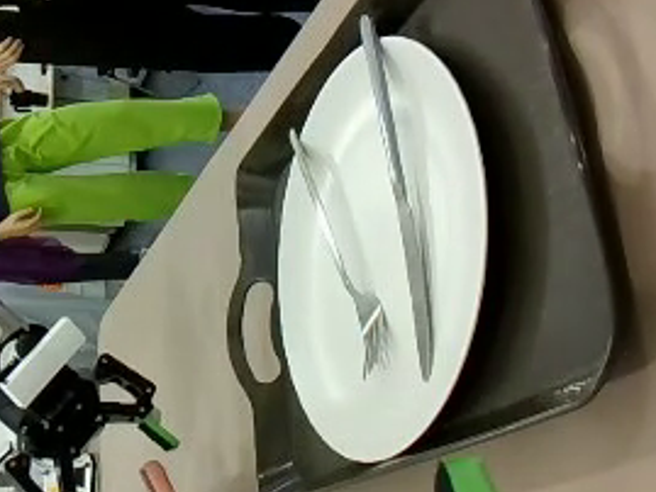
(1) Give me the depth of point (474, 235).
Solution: 44.7 cm
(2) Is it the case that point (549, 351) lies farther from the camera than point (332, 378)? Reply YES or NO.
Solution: NO
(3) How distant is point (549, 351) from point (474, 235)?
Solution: 7.2 cm
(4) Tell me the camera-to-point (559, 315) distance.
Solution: 40.9 cm
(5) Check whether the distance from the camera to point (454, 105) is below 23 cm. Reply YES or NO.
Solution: NO
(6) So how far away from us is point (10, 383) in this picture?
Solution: 63.2 cm
